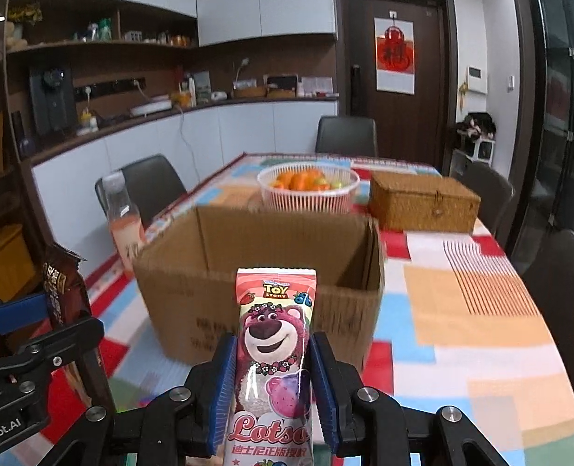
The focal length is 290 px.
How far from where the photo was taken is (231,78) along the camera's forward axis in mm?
2149

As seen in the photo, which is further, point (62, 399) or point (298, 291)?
point (62, 399)

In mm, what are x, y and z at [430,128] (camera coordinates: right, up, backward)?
(1261, 949, -2194)

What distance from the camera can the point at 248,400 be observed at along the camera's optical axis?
0.308 ft

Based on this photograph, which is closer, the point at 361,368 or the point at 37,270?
the point at 361,368

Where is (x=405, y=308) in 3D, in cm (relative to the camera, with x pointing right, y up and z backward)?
(17.9, -11.0, -39.4)

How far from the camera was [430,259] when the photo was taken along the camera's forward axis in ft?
1.668

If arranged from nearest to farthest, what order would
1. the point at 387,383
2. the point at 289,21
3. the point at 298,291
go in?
the point at 298,291
the point at 387,383
the point at 289,21

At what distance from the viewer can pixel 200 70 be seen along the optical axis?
214.9cm

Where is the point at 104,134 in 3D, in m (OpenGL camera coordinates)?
(-0.778, 0.450, -1.010)

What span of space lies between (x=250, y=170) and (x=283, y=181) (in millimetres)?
338

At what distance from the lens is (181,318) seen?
26.2 centimetres

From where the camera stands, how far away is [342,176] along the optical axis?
2.540ft

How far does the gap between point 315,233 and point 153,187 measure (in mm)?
840

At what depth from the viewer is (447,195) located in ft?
1.849

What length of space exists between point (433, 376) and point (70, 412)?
45.8 centimetres

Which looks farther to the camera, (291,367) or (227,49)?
(227,49)

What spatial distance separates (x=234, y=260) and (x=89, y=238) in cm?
95.0

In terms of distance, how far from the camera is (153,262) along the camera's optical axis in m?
0.282

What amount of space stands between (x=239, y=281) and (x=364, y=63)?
2518 mm

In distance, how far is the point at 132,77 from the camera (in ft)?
5.140

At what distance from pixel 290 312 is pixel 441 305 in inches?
14.69

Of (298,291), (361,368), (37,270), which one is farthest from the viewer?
(37,270)
